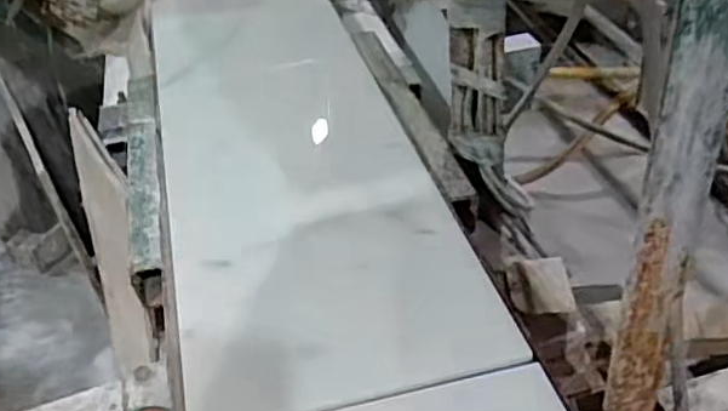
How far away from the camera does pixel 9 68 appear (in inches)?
68.28

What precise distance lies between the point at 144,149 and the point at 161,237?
194mm

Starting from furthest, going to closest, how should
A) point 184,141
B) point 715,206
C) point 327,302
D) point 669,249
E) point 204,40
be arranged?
point 715,206, point 204,40, point 184,141, point 327,302, point 669,249

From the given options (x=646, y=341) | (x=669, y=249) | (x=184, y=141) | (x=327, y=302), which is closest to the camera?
(x=669, y=249)

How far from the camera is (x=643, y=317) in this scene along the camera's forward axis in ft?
1.97

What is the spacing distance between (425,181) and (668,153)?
365mm

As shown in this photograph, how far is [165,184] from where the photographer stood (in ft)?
2.90

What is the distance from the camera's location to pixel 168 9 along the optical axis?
1.29m

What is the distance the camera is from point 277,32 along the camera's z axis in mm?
1218

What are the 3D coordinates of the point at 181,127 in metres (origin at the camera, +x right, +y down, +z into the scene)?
(-0.246, -0.104, 0.980)

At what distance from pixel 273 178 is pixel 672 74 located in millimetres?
505

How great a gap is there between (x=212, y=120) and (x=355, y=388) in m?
0.48

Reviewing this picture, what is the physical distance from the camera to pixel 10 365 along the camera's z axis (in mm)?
1639

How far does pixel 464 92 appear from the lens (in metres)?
0.91

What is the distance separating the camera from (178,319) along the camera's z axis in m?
0.71

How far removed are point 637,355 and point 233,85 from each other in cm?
67.4

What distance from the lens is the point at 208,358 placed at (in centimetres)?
67.8

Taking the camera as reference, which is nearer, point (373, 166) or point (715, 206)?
point (373, 166)

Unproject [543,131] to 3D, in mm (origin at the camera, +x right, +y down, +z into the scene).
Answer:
(515, -213, 2179)

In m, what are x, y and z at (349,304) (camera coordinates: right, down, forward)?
(-0.014, 0.096, 0.717)

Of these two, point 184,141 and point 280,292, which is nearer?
point 280,292

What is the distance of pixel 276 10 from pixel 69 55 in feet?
1.67

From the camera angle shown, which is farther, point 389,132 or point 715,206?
point 715,206
